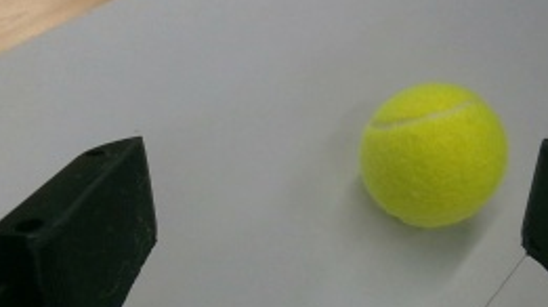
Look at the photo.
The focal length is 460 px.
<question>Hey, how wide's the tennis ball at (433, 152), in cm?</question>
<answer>About 6.4 centimeters.</answer>
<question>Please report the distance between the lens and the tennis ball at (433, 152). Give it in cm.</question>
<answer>Somewhere near 18.7 centimeters.</answer>
